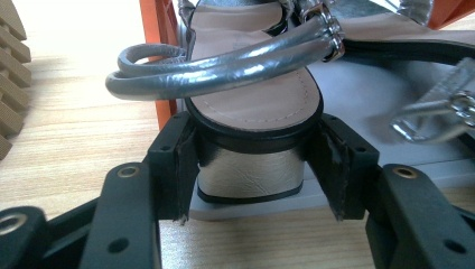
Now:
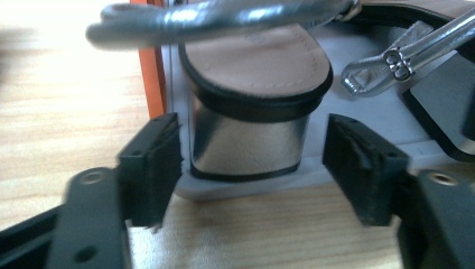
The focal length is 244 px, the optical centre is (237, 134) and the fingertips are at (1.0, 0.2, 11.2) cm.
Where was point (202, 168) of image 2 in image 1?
[208, 192]
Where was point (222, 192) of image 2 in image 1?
[228, 213]
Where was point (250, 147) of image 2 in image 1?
[249, 173]
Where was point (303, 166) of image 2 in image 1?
[305, 189]
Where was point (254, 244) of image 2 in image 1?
[259, 264]
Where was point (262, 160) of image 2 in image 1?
[263, 185]
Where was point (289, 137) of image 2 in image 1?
[286, 164]
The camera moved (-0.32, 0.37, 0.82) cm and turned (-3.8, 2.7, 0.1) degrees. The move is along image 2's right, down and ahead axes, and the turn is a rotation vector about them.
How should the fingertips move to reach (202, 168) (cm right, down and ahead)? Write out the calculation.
In image 1: (208, 192)
Lens distortion: small
Corrected for the turn = (208, 192) rotated by (3.8, -2.7, -0.1) degrees = (197, 176)
Parallax in y = 176 − 168 = 8 px, too small to triangulate
Estimated depth ≈ 10.2 cm
Right of the camera = (x − centre x) × depth / focal length = (202 − 237) × 10.2 / 244 = -1.5 cm
Down from the camera = (y − centre y) × depth / focal length = (168 − 134) × 10.2 / 244 = 1.4 cm
Offset = (right, down, depth) − fingertips = (-1.5, 1.4, 10.2) − (1.0, 0.2, 11.2) = (-2.5, 1.2, -1.0) cm
Between the fingers? maybe
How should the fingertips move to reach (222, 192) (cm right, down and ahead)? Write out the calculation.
In image 1: (228, 213)
Lens distortion: small
Corrected for the turn = (228, 213) rotated by (3.8, -2.7, -0.1) degrees = (217, 196)
Parallax in x = 217 − 222 = -5 px, too small to triangulate
Estimated depth ≈ 11.3 cm
Right of the camera = (x − centre x) × depth / focal length = (222 − 237) × 11.3 / 244 = -0.7 cm
Down from the camera = (y − centre y) × depth / focal length = (192 − 134) × 11.3 / 244 = 2.7 cm
Offset = (right, down, depth) − fingertips = (-0.7, 2.7, 11.3) − (1.0, 0.2, 11.2) = (-1.7, 2.5, 0.1) cm
Between the fingers? no
